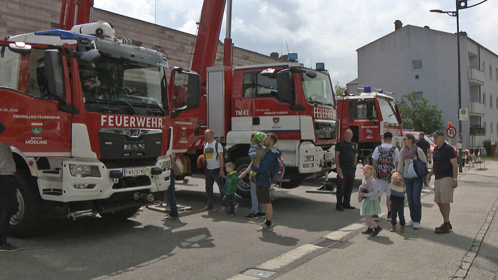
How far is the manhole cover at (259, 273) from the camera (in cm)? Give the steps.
Edges: (244, 271), (272, 275)
Real span ≈ 33.4 cm
Span in the image = √((272 - 244)² + (275 - 271)²) = 28 px
Focal length ≈ 460 px
Depth = focal length · real span / span in the image = 460 · 33.4 / 28 = 548.7 cm
